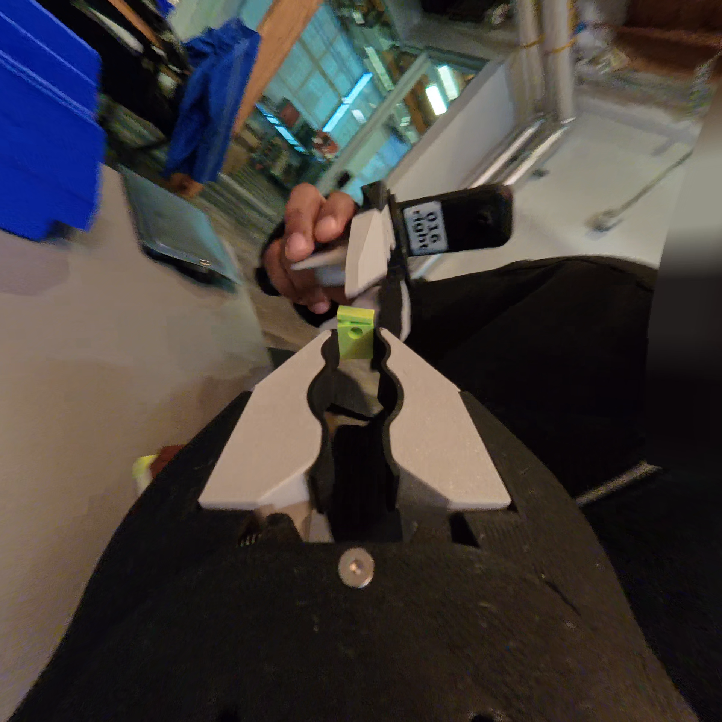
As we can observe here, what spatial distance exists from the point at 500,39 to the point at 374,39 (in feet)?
8.12

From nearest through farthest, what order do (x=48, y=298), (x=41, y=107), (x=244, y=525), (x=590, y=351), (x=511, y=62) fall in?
(x=244, y=525), (x=41, y=107), (x=48, y=298), (x=590, y=351), (x=511, y=62)

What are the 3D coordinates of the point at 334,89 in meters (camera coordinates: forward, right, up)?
(4.693, -0.417, 4.209)

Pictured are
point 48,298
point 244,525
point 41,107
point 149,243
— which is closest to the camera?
point 244,525

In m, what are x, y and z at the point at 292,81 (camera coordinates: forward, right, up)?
(4.516, -1.018, 4.174)

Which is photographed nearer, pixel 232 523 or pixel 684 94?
pixel 232 523

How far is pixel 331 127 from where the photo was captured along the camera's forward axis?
4726 millimetres

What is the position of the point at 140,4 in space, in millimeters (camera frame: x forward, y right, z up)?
(918, -669, 1079)

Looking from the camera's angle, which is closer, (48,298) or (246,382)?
(48,298)

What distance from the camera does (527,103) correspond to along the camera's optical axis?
251.6 cm

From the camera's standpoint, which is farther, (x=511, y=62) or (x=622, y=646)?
(x=511, y=62)

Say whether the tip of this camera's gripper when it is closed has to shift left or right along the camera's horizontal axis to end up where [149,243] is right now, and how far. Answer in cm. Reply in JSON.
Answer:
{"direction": "left", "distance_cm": 21.5}

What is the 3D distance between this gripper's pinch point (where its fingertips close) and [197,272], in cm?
29.3

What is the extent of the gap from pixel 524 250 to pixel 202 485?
296.7 cm

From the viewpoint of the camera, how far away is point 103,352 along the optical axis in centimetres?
20.3

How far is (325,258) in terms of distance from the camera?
0.524 ft

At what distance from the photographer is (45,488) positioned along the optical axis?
13.8cm

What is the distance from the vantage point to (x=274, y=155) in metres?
4.88

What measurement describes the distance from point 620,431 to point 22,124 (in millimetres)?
427

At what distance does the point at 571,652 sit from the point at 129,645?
6.1 cm

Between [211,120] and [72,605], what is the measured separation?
6.473 feet

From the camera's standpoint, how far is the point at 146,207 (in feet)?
1.17

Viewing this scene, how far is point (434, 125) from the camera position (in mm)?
2627

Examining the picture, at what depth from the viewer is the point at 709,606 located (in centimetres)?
15.9

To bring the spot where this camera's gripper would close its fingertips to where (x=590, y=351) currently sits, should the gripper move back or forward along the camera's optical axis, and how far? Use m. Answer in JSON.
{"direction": "forward", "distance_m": 0.105}

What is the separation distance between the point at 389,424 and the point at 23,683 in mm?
152

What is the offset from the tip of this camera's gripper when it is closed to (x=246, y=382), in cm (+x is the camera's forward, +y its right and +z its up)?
(13.6, -10.9, -3.5)
